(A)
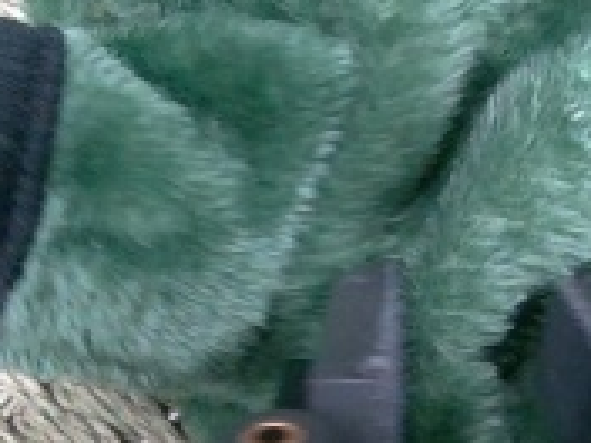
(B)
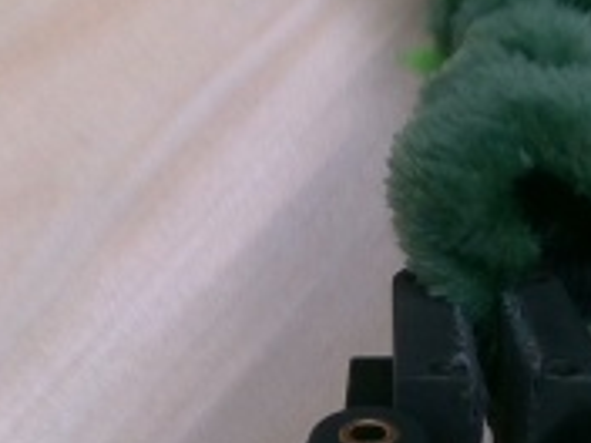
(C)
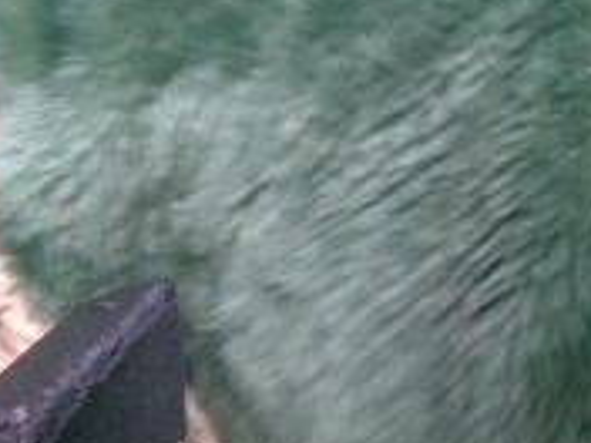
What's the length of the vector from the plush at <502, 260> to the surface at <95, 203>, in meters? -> approx. 0.069 metres
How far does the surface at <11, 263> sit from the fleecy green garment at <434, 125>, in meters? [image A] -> approx. 0.058 metres
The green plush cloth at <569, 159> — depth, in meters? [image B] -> approx. 0.089 metres
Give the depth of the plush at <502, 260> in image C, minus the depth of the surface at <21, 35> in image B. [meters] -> -0.085 metres
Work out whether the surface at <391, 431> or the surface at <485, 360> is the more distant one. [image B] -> the surface at <485, 360>
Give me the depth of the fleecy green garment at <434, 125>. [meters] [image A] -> approx. 0.098 metres
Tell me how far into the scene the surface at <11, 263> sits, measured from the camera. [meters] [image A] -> approx. 0.101 metres
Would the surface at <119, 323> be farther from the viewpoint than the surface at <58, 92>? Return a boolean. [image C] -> false
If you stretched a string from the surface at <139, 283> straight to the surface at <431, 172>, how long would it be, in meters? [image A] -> approx. 0.052 metres
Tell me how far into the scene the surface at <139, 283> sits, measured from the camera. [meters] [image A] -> approx. 0.124 metres
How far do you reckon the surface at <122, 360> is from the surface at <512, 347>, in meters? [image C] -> approx. 0.043 metres
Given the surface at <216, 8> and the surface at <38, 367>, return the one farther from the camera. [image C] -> the surface at <216, 8>
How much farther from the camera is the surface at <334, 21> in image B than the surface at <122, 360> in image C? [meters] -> 0.080 metres
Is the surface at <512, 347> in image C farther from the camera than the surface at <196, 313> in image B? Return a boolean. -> false
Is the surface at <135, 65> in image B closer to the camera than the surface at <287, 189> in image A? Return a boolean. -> false
